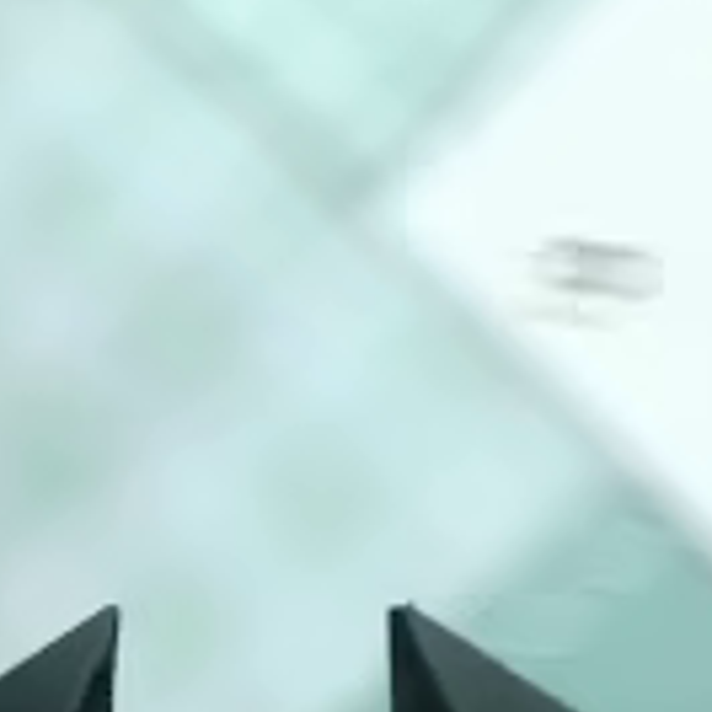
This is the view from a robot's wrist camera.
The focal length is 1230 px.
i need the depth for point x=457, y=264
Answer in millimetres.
450 mm
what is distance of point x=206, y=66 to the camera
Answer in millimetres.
500 mm
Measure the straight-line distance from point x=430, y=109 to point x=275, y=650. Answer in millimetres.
208 mm
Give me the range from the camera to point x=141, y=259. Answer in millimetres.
486 mm
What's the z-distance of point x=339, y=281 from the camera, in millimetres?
460 mm
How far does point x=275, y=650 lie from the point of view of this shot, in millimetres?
433 mm
